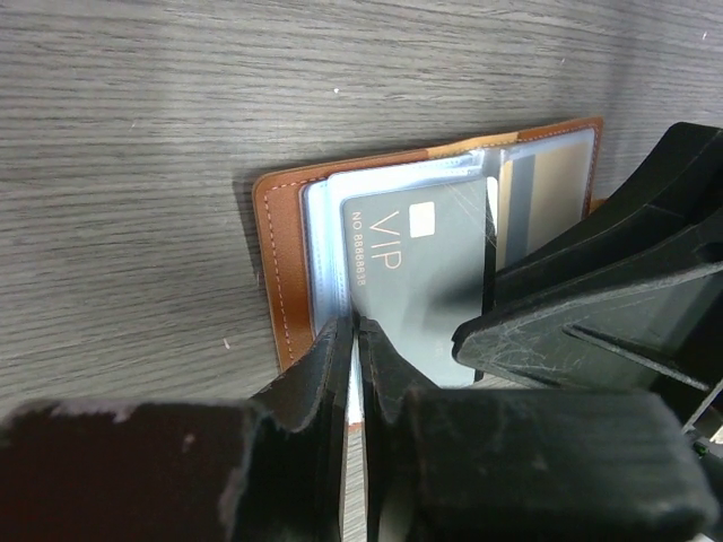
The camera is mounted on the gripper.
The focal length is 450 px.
Operator: In this photo, does the spot at <312, 318> lie less than 300 mm from the point the shot was taken from? Answer yes or no.
Robot: yes
Operator: In this photo, does the spot at <267, 26> lie less than 200 mm from the point the shot was taken from? Answer yes or no.
Robot: yes
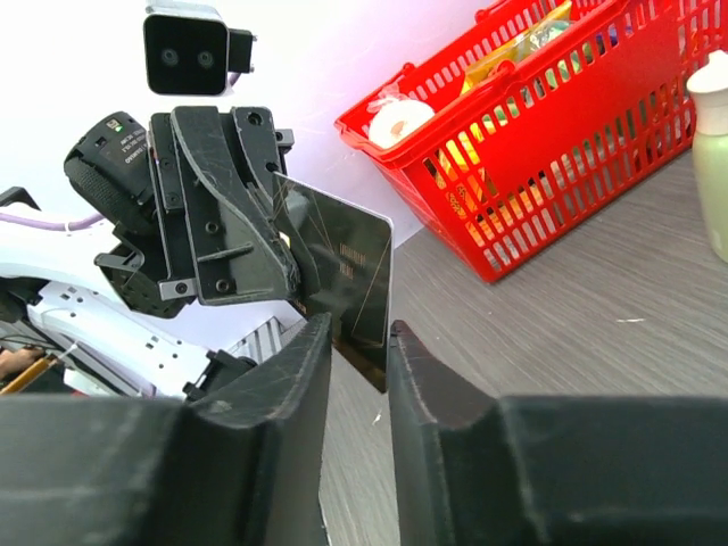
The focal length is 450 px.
Operator: In this photo, does the spot at <7, 129> lie less than 400 mm from the point the shot was taken from? Answer yes or no.
Robot: no
Operator: In this photo, does the spot at <280, 67> lie less than 1000 mm from the point the shot was taken from? Answer yes or no.
Robot: yes
